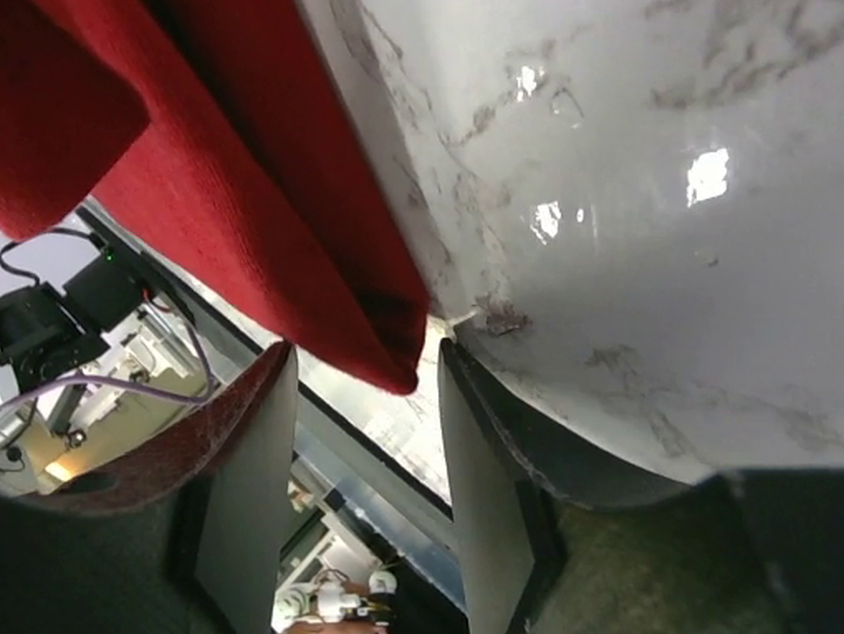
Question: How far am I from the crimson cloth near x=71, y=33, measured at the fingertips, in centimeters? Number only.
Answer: 9

